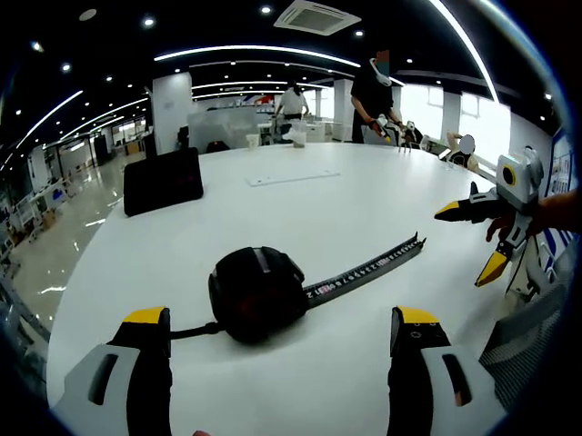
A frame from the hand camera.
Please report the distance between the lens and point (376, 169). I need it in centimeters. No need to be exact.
approximately 71 cm
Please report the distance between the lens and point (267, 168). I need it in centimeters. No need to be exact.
approximately 67 cm
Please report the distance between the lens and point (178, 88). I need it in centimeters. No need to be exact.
approximately 389 cm
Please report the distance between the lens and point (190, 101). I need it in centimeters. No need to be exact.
approximately 429 cm
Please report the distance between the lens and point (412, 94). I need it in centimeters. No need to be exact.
approximately 409 cm
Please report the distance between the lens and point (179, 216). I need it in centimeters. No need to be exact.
approximately 39 cm
